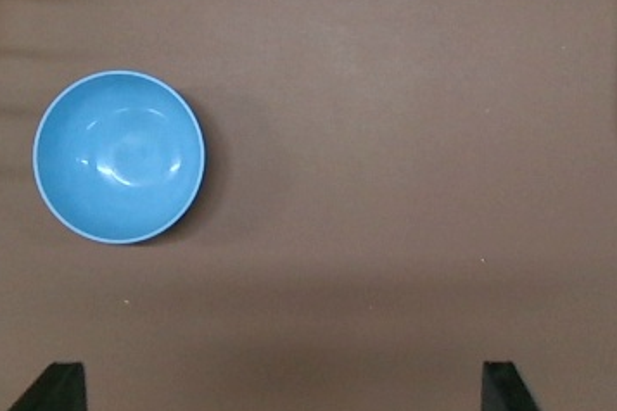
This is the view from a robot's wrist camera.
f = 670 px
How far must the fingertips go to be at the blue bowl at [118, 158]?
0.429 m.
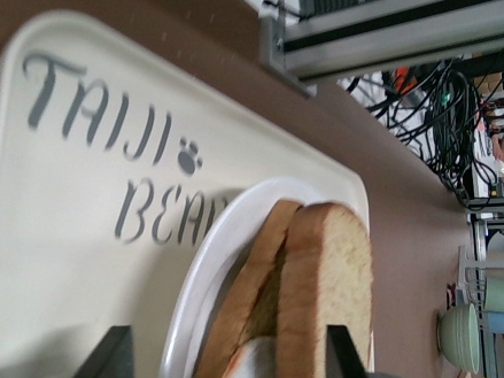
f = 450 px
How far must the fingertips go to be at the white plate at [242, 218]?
0.073 m.
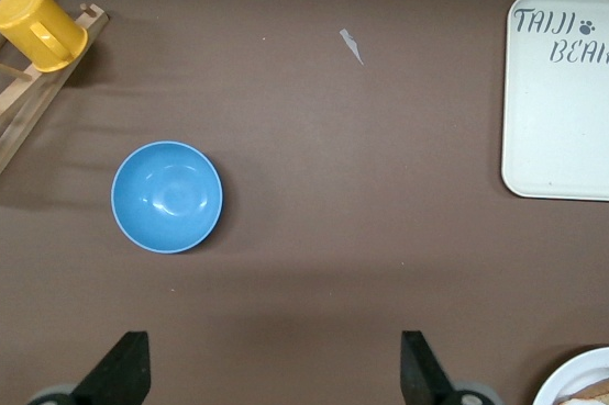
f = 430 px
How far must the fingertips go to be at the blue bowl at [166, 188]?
0.421 m.
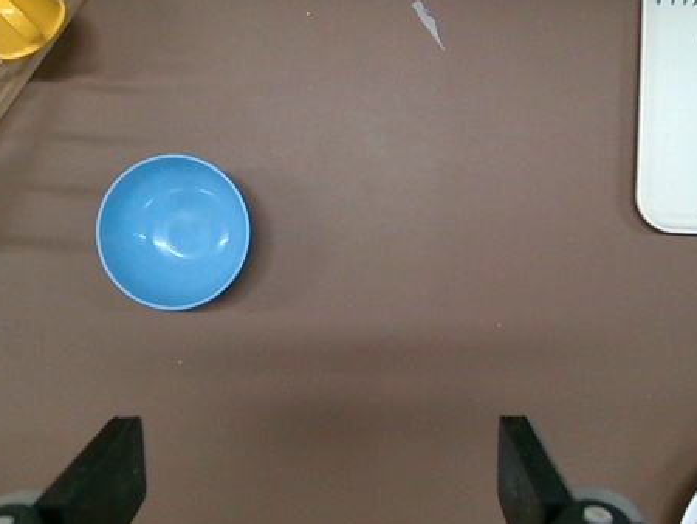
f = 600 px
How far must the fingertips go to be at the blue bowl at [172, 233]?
0.428 m.
